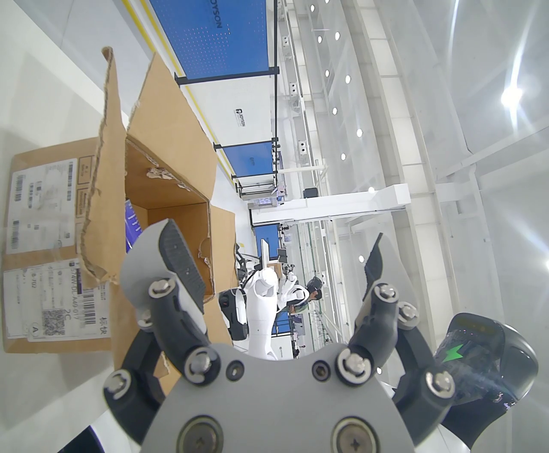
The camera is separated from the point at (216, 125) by 3.00 m.
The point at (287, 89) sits 6.20 m from the camera.
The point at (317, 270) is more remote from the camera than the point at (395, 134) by 2.45 m.
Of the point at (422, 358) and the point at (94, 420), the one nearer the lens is the point at (422, 358).
